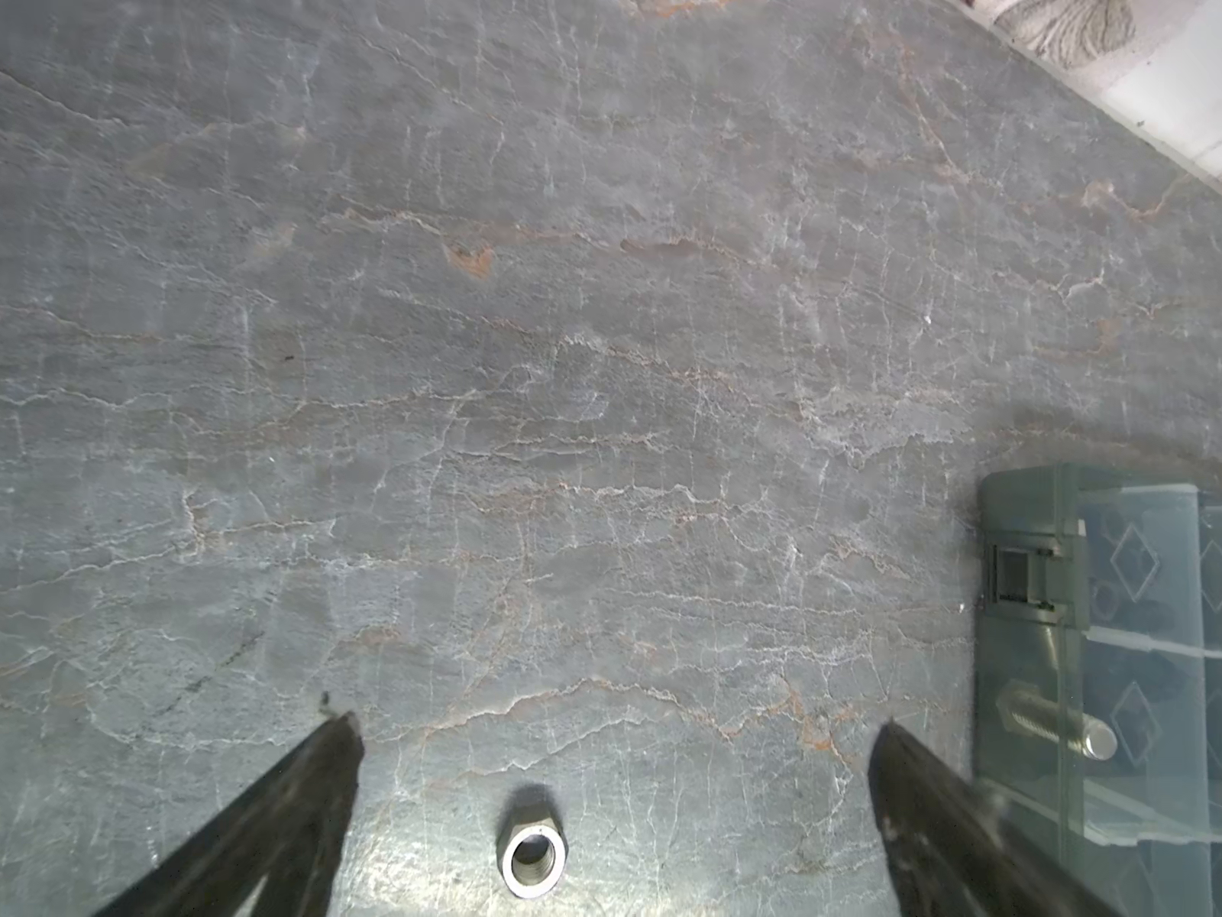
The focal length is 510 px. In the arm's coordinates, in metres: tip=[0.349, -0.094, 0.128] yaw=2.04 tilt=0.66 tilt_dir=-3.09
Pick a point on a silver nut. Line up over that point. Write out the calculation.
Silver nut: at (531, 845)
Where the gripper would land: (520, 626)
Error right in the picture ~ 0.007 m
Error up in the picture ~ -0.077 m
Picture right, in the arm's axes = (cos(yaw), sin(yaw)) = (cos(2.04), sin(2.04)) = (-0.452, 0.892)
Picture up, in the arm's axes = (-sin(yaw), cos(yaw)) = (-0.892, -0.452)
Move = error right * picture right + error up * picture up = 0.007 * (-0.452, 0.892) + (-0.077) * (-0.892, -0.452) = (0.066, 0.041) m
Target = tip + move = (0.349, -0.094) + (0.066, 0.041) = (0.415, -0.053) m
Distance to move = sqrt(0.066**2 + 0.041**2) = 0.078 m
Lined up to begin with (within 0.02 m)? 0.078 >= 0.02, so no
